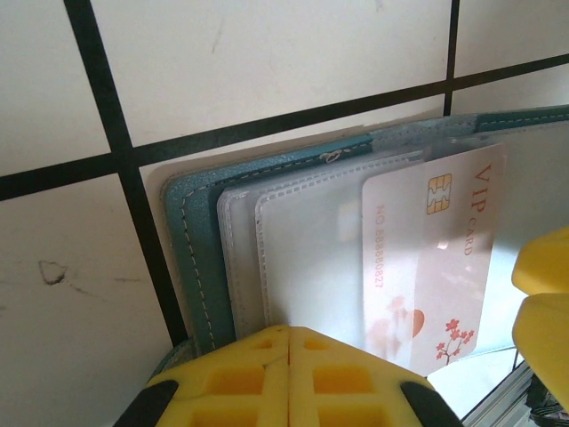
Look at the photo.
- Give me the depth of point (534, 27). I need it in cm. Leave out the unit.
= 12.8
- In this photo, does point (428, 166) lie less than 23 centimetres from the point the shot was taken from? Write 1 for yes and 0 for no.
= 1
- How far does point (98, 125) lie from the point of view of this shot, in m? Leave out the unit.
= 0.063
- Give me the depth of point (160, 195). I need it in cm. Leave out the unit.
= 7.3
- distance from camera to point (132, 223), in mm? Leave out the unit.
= 71
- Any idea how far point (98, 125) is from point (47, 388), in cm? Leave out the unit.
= 5.5
